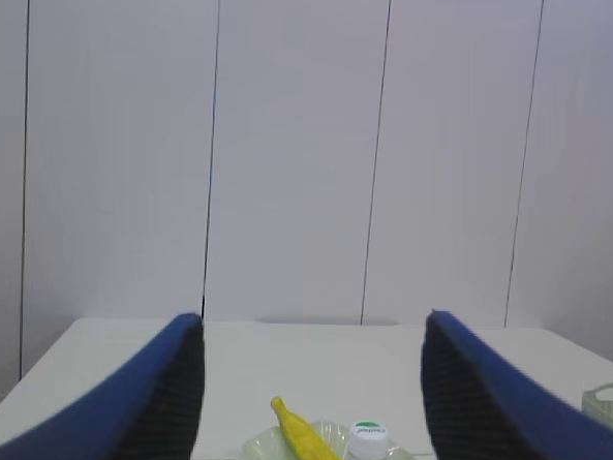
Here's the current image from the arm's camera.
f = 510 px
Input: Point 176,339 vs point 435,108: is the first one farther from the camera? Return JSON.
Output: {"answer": false}
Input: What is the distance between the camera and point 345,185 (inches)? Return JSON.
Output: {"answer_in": 47.5}
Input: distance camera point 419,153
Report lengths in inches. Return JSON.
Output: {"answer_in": 48.1}
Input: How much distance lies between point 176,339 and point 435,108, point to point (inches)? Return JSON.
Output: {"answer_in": 47.3}
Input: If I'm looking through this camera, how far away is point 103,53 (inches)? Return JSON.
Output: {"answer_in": 42.5}
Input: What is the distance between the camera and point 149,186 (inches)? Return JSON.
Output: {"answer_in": 44.8}
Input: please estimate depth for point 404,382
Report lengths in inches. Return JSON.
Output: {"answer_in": 36.6}
